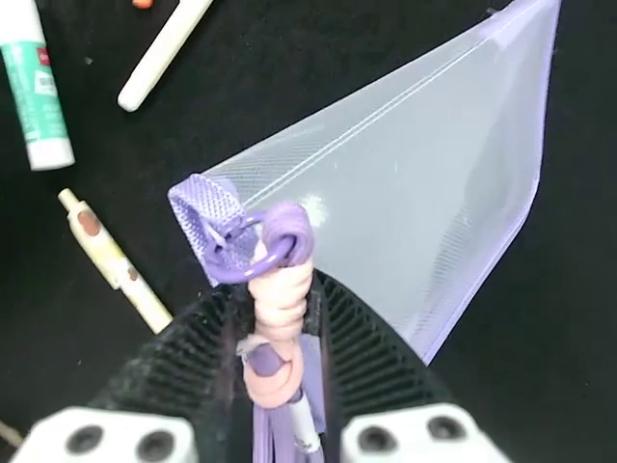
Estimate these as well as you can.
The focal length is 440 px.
**I need to know if point 119,295 is closer than 40 centimeters to the camera.**
Yep

**Please tell me the depth of point 125,205 as seen from the camera. [centimetres] A rough figure will do.**
25 centimeters

**how far away is point 214,106 from the camera in this shot
[centimetres] A rough figure will do.**
25 centimeters

**What distance is point 575,151 from the camera at in centimetres? A rough figure will do.**
28 centimeters

**Need depth of point 51,173 from the camera. [centimetres] A rough figure will do.**
24 centimeters

**Point 90,345 — depth in centimetres? A rough figure will do.**
26 centimeters

**How far does point 275,252 lie from the point of view of this shot in centimetres? A rough figure will do.**
11 centimeters

